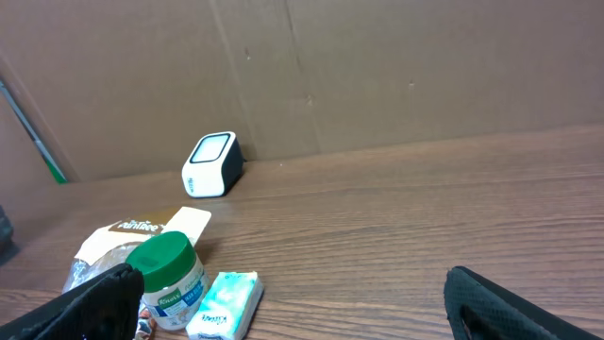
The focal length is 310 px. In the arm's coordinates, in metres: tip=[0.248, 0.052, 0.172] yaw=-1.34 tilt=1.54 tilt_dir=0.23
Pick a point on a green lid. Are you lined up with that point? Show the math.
Green lid: pixel (164, 256)
Spot straight below the gripper: below the picture
Gap right in the picture ≈ -0.162 m
Gap up in the picture ≈ 0.163 m
Picture right, in the arm's axes = (cos(yaw), sin(yaw)) = (cos(-1.34), sin(-1.34)) = (0.229, -0.973)
Picture up, in the arm's axes = (-sin(yaw), cos(yaw)) = (0.973, 0.229)
Move = gap right × picture right + gap up × picture up = -0.162 × (0.229, -0.973) + 0.163 × (0.973, 0.229) = (0.122, 0.195) m
Goal = tip + move = (0.248, 0.052) + (0.122, 0.195) = (0.370, 0.247) m
Distance to move = √(0.122² + 0.195²) = 0.230 m
Lined up (within 0.02 m)? 0.230 ≥ 0.02, so no
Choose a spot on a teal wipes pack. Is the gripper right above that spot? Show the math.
Teal wipes pack: pixel (221, 320)
Spot straight below the gripper: below the picture
Gap right in the picture ≈ -0.112 m
Gap up in the picture ≈ 0.123 m
Picture right, in the arm's axes = (cos(yaw), sin(yaw)) = (cos(-1.34), sin(-1.34)) = (0.229, -0.973)
Picture up, in the arm's axes = (-sin(yaw), cos(yaw)) = (0.973, 0.229)
Move = gap right × picture right + gap up × picture up = -0.112 × (0.229, -0.973) + 0.123 × (0.973, 0.229) = (0.094, 0.137) m
Goal = tip + move = (0.248, 0.052) + (0.094, 0.137) = (0.342, 0.189) m
Distance to move = √(0.094² + 0.137²) = 0.166 m
Lined up (within 0.02 m)? 0.166 ≥ 0.02, so no
